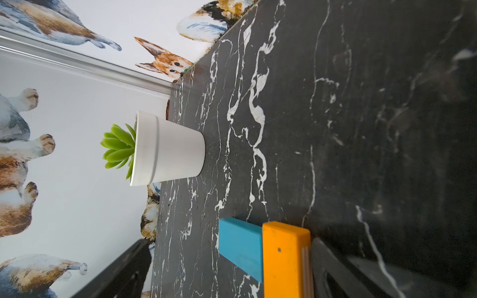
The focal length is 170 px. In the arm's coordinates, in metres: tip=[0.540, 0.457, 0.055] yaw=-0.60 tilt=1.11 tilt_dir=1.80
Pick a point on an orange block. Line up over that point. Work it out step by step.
Orange block: at (287, 240)
Spot straight below the gripper: (260, 239)
Error right in the picture ~ 0.022 m
Error up in the picture ~ 0.005 m
Picture right, in the arm's axes = (cos(yaw), sin(yaw)) = (cos(-0.60), sin(-0.60)) = (0.825, -0.565)
Picture up, in the arm's axes = (-sin(yaw), cos(yaw)) = (0.565, 0.825)
Move = error right * picture right + error up * picture up = 0.022 * (0.825, -0.565) + 0.005 * (0.565, 0.825) = (0.021, -0.008) m
Goal = tip + move = (0.540, 0.457) + (0.021, -0.008) = (0.561, 0.449) m
Distance to move = sqrt(0.021**2 + (-0.008)**2) = 0.022 m
Lined up to begin with (within 0.02 m)? 0.022 >= 0.02, so no
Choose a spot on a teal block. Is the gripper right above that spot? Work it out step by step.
Teal block: at (239, 234)
Spot straight below the gripper: (260, 239)
Error right in the picture ~ -0.023 m
Error up in the picture ~ -0.001 m
Picture right, in the arm's axes = (cos(yaw), sin(yaw)) = (cos(-0.60), sin(-0.60)) = (0.825, -0.565)
Picture up, in the arm's axes = (-sin(yaw), cos(yaw)) = (0.565, 0.825)
Move = error right * picture right + error up * picture up = -0.023 * (0.825, -0.565) + (-0.001) * (0.565, 0.825) = (-0.020, 0.012) m
Goal = tip + move = (0.540, 0.457) + (-0.020, 0.012) = (0.520, 0.469) m
Distance to move = sqrt((-0.020)**2 + 0.012**2) = 0.023 m
Lined up (within 0.02 m)? 0.023 >= 0.02, so no
